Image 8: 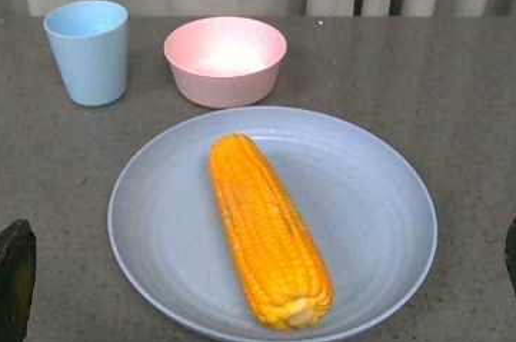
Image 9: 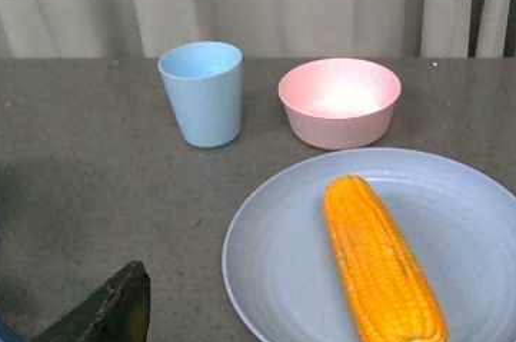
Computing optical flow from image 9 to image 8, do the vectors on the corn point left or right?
Left
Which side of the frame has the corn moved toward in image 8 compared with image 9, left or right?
Left
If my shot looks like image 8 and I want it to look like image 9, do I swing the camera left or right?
Left
